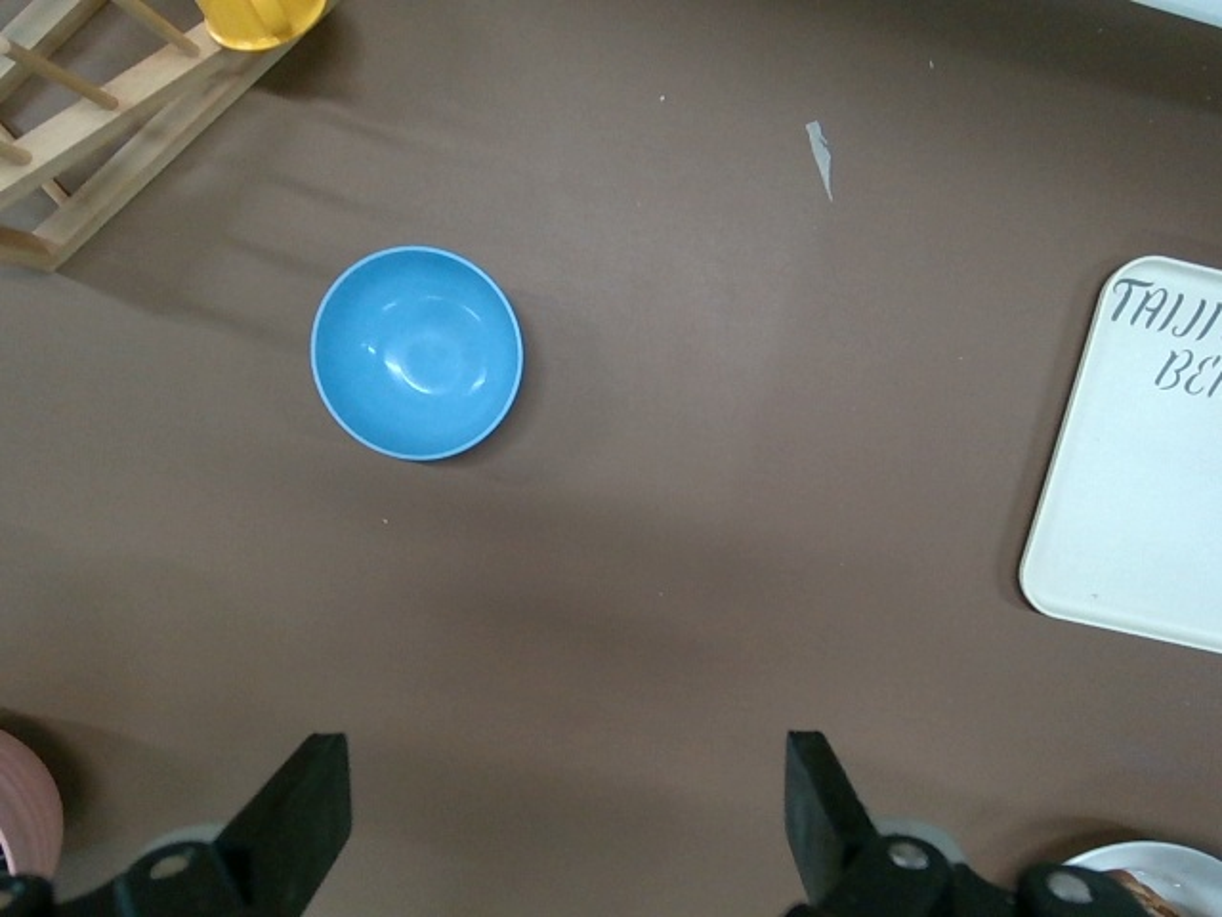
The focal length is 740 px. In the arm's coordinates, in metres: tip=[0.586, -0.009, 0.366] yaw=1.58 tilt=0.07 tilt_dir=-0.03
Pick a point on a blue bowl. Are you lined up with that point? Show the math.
Blue bowl: at (417, 339)
Where the gripper would land: (604, 472)
Error right in the picture ≈ -0.126 m
Error up in the picture ≈ 0.096 m
Picture right, in the arm's axes = (cos(yaw), sin(yaw)) = (cos(1.58), sin(1.58)) = (-0.009, 1.000)
Picture up, in the arm's axes = (-sin(yaw), cos(yaw)) = (-1.000, -0.009)
Move = error right × picture right + error up × picture up = -0.126 × (-0.009, 1.000) + 0.096 × (-1.000, -0.009) = (-0.095, -0.127) m
Target = tip + move = (0.586, -0.009) + (-0.095, -0.127) = (0.491, -0.136) m
Length of the move = √((-0.095)² + (-0.127)²) = 0.159 m
Lined up (within 0.02 m)? 0.159 ≥ 0.02, so no
